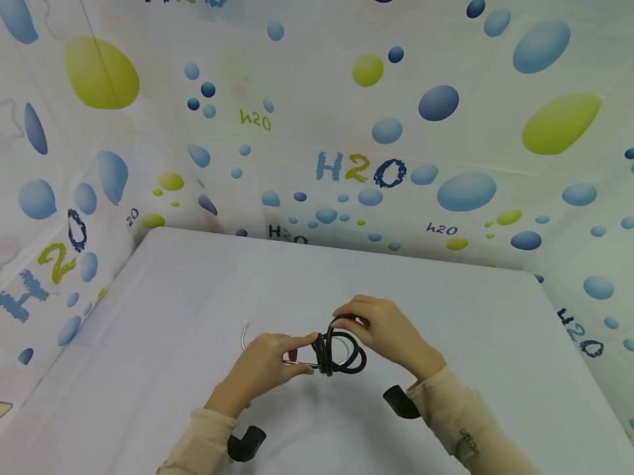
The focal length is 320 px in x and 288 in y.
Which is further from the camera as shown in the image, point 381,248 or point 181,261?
point 381,248

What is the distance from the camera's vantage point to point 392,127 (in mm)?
620

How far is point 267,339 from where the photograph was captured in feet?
1.339

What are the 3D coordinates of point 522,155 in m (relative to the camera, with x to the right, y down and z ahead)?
(0.413, -0.182, 0.644)

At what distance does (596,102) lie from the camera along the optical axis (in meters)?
0.563

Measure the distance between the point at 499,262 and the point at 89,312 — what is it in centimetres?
100.7

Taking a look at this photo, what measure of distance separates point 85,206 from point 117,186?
0.142m

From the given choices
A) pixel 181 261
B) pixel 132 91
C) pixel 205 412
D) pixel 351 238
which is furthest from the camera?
pixel 351 238

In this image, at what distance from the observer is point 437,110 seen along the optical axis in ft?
1.913

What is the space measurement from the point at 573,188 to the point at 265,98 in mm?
689

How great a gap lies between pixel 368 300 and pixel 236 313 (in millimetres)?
309

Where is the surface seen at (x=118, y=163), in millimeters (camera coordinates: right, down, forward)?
(-429, -177, 672)

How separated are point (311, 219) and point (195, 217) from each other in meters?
0.304

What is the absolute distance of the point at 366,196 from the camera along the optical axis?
77.0cm

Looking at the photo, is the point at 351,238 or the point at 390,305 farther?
the point at 351,238

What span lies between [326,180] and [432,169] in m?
0.232

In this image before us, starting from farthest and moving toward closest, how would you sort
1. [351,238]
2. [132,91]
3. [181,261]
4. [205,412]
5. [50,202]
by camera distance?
[351,238] > [181,261] > [132,91] > [50,202] > [205,412]

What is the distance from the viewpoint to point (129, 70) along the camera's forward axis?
555 millimetres

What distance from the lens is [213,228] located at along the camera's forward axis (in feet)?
2.747

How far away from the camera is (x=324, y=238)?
0.900 meters

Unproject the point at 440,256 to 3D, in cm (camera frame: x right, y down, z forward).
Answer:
(36.3, 6.2, 93.8)

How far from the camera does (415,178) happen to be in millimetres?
712

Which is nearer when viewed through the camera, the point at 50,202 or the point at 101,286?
the point at 50,202
